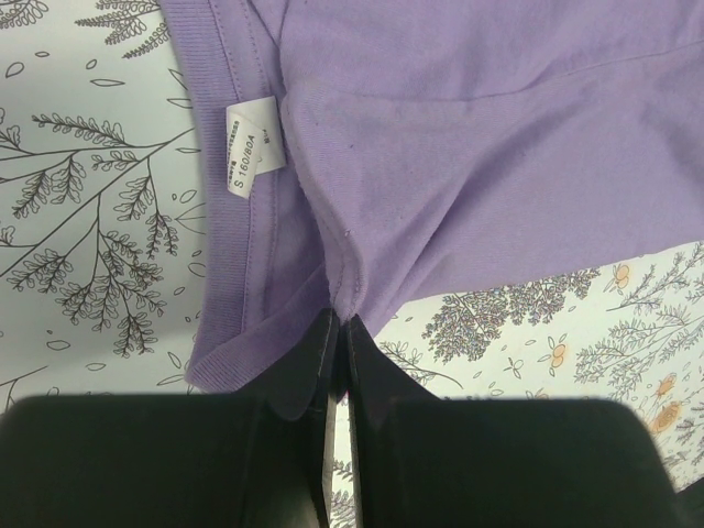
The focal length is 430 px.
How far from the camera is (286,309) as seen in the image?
0.170 m

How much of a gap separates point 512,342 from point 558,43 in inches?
5.95

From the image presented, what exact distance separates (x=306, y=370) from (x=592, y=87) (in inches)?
7.30

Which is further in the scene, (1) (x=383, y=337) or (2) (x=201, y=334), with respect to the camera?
(1) (x=383, y=337)

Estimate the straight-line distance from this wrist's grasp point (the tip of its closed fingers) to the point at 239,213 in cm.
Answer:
5.4

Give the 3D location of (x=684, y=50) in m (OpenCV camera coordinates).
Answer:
(0.163, -0.104, 0.205)

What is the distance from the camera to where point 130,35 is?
0.131 meters

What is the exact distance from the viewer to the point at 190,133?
0.483 ft

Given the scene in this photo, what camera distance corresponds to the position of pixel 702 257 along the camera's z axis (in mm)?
286

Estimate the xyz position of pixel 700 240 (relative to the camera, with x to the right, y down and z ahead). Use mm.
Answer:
(219, -17, 262)

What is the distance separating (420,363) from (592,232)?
0.110 meters

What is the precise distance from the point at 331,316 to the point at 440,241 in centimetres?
6.5

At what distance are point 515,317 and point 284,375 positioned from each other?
18.4 cm

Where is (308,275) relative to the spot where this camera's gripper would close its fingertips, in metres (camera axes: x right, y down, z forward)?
(-0.013, -0.015, 0.025)

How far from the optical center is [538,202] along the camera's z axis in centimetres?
19.7

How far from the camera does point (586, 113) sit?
0.634 feet

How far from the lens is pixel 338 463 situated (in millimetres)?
111

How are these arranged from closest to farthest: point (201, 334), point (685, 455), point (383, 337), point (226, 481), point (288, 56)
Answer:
point (226, 481)
point (288, 56)
point (201, 334)
point (383, 337)
point (685, 455)

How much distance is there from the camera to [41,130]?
131mm

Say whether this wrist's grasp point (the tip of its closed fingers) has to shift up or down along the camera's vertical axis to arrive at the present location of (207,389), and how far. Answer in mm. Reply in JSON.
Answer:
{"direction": "down", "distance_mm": 29}

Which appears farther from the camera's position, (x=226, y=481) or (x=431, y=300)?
(x=431, y=300)

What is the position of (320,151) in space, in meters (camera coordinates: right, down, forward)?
(-0.008, -0.040, 0.149)

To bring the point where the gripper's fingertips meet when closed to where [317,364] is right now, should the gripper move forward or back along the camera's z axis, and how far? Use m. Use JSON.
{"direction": "back", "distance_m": 0.054}

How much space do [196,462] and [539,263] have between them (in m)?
0.212

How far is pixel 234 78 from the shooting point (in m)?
0.143

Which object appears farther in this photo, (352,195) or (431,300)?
(431,300)

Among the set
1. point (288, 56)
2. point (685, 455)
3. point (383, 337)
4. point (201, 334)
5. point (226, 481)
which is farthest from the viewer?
point (685, 455)
